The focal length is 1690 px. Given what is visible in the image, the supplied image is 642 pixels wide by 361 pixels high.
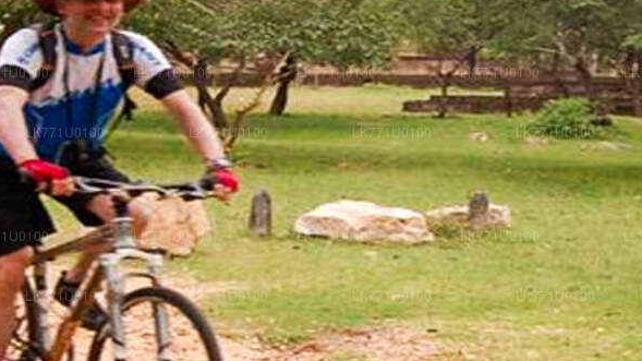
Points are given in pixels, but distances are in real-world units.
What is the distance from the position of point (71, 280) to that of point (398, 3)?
32.4 m

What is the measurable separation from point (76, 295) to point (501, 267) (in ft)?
22.8

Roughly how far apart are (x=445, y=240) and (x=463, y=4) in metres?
21.6

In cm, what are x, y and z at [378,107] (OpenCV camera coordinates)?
(145, -184, 4249)

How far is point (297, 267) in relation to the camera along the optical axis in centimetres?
1263

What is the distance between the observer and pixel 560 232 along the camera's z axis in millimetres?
15791

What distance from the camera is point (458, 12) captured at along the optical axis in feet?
124

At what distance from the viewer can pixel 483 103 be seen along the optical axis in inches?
1659

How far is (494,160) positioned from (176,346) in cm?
2028

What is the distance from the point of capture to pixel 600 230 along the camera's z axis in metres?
16.1

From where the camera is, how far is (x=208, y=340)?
5.67 metres

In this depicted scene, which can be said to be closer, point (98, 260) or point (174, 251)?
point (98, 260)

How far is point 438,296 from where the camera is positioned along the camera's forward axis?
11.1m

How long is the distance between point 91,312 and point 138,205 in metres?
0.45

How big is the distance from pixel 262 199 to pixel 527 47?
1533 centimetres

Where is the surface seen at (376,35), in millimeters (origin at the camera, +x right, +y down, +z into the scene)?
(1029, -2684, 31228)

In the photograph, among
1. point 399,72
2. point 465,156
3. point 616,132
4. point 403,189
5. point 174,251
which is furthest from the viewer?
point 399,72

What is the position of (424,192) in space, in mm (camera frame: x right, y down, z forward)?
(1234, 142, 20147)

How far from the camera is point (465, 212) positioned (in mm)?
15415

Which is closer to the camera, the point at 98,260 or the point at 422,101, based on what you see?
the point at 98,260

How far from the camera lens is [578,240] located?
15104mm

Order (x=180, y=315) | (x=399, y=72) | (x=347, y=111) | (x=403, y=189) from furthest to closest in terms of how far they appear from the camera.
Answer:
(x=399, y=72)
(x=347, y=111)
(x=403, y=189)
(x=180, y=315)

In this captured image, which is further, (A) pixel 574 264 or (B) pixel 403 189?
(B) pixel 403 189
